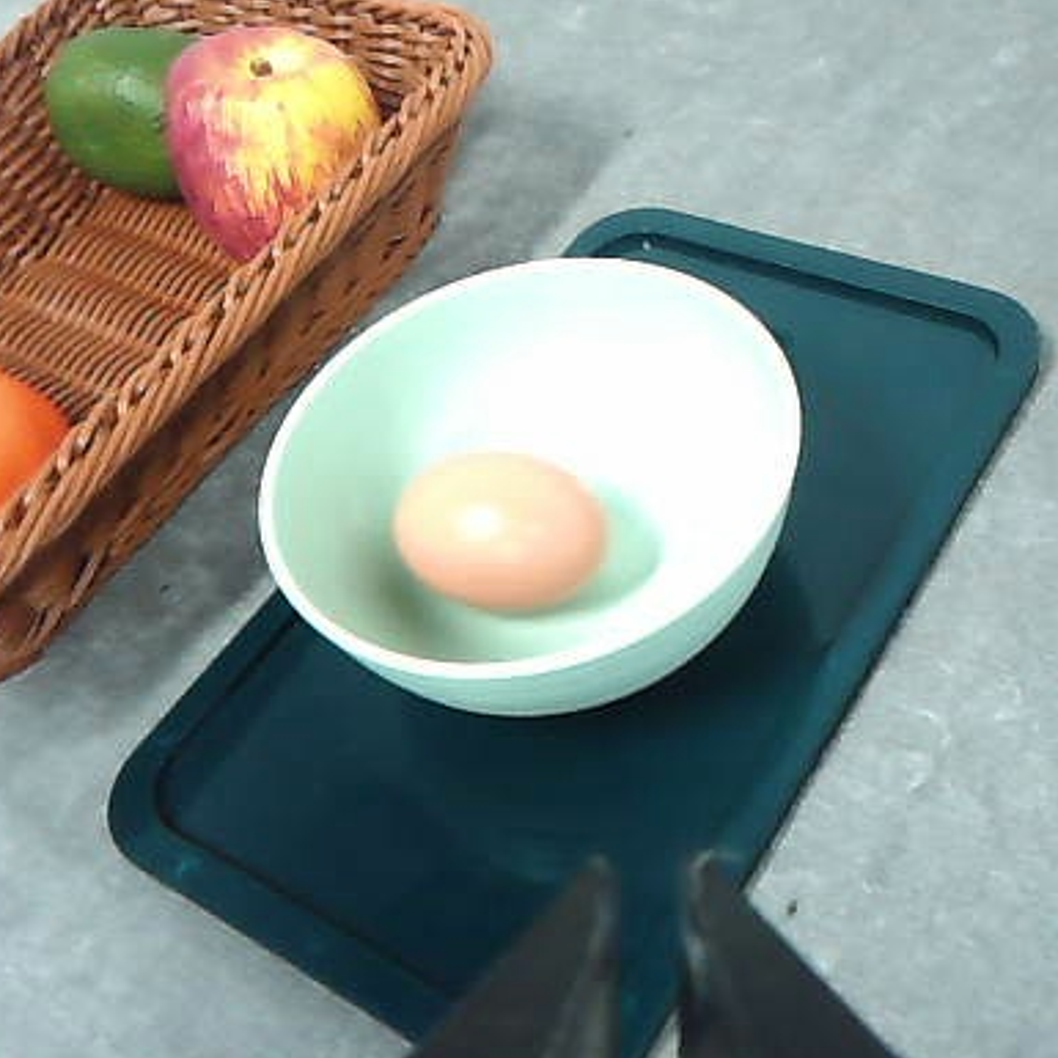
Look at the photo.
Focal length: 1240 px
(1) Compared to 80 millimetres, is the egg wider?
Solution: no
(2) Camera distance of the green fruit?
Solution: In this image, the depth of the green fruit is roughly 430 millimetres.
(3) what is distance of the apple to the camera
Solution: Looking through the camera, the apple is about 382 millimetres away.
